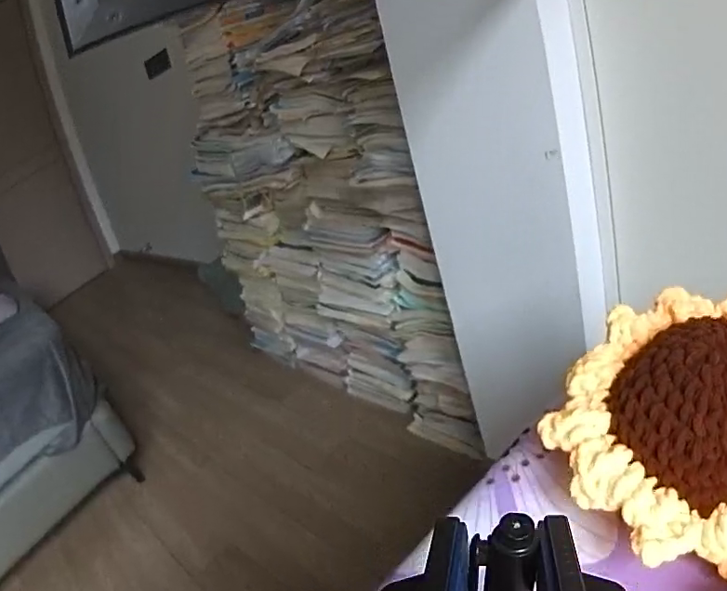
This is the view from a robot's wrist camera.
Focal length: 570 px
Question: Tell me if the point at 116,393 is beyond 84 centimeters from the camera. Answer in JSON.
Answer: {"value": true}

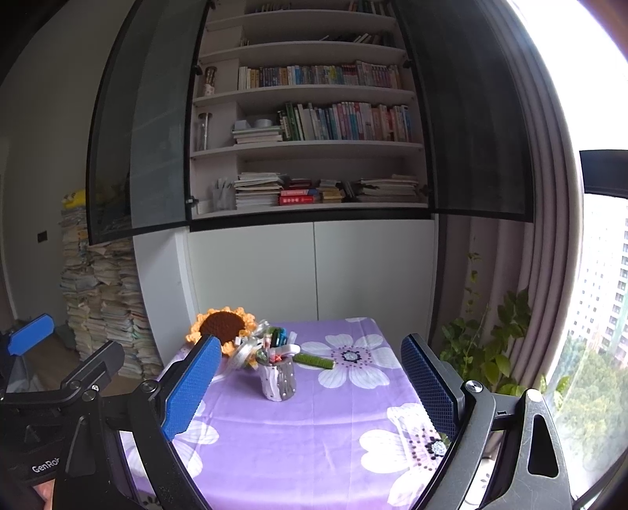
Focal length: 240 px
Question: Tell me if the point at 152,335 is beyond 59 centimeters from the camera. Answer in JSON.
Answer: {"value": true}

